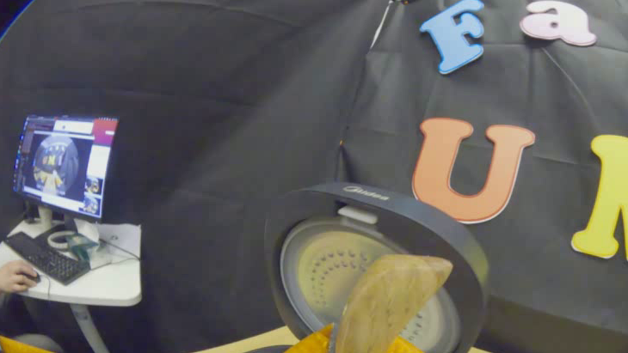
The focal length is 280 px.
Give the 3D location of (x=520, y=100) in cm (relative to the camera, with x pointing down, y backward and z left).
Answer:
(-26.7, -59.6, -53.8)

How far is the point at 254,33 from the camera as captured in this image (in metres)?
0.970

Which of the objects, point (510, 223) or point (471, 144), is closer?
point (510, 223)

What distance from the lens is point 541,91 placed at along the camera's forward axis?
1.789ft

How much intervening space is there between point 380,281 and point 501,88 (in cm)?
82.2

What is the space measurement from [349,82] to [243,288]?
0.940 m

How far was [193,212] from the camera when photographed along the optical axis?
0.924 metres

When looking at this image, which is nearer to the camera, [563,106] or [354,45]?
[563,106]

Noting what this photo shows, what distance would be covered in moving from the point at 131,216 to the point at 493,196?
47.99 inches

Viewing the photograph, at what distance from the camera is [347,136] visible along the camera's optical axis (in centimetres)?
103.8

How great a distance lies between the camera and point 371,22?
41.62 inches

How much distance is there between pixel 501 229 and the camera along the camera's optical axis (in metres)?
0.568

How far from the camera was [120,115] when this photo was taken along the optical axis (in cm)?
90.1

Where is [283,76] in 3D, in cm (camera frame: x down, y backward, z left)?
(-38.9, -91.4, 11.0)

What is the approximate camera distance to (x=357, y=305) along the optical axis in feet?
0.294

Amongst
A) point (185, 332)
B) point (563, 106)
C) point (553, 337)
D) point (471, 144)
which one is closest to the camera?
point (553, 337)

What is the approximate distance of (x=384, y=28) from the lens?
3.463ft

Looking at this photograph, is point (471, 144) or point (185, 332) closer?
point (471, 144)

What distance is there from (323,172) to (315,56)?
0.483 m

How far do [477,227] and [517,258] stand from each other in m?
0.143

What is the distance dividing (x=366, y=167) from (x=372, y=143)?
0.330 feet

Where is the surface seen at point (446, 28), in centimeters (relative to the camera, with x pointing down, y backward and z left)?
(-63.3, -81.5, -43.9)

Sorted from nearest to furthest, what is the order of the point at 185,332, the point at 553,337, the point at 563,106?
the point at 553,337 → the point at 563,106 → the point at 185,332
